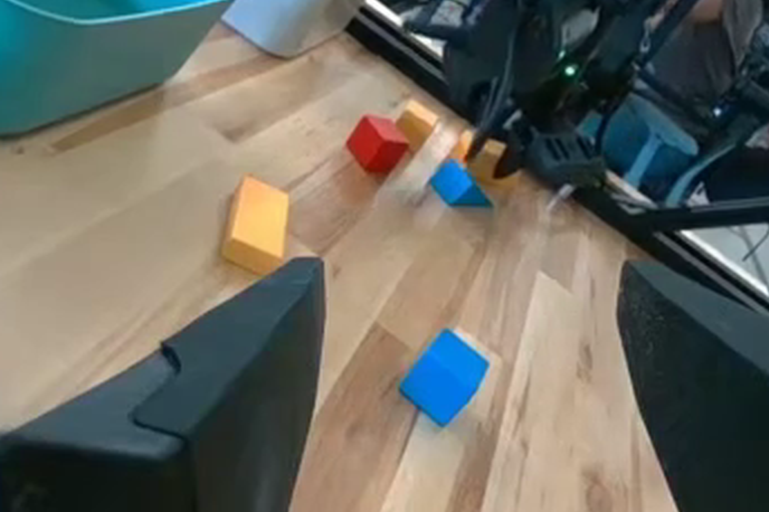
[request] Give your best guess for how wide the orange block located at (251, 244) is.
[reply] Around 30 millimeters
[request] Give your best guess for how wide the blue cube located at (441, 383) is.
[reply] Around 30 millimeters
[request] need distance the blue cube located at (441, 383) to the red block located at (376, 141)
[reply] Around 218 millimeters
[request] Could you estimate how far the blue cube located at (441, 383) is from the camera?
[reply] Around 359 millimeters
